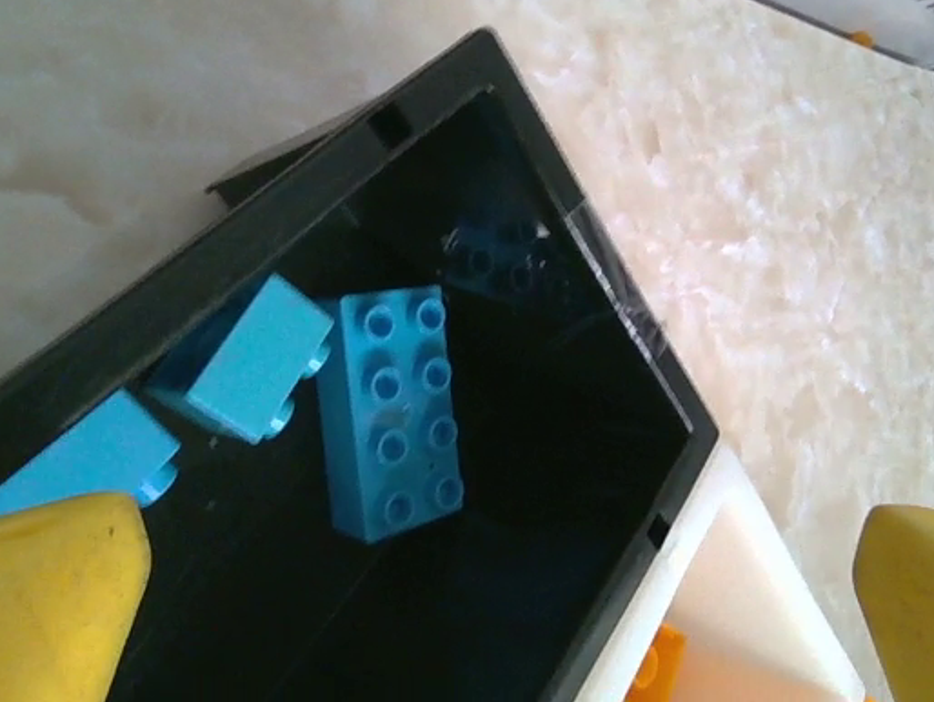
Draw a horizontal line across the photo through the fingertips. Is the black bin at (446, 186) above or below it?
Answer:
above
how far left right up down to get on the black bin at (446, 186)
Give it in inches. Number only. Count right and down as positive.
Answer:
[-0.5, -0.6]
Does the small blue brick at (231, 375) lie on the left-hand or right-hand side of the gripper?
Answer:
left
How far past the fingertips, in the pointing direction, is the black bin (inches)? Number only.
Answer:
3.7
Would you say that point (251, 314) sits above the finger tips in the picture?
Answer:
yes
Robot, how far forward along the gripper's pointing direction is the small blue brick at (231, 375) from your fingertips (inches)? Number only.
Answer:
2.2
